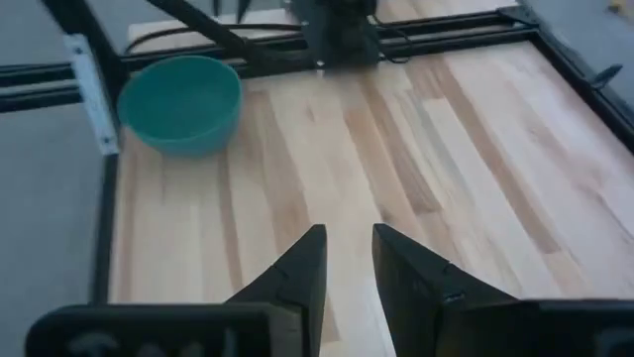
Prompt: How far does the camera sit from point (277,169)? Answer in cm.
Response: 43.6

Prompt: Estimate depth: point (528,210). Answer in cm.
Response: 41.7

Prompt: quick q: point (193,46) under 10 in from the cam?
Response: No.

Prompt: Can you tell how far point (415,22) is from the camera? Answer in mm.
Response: 589

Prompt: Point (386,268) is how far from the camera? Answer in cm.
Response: 9.0

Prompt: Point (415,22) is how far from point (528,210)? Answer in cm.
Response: 38.5

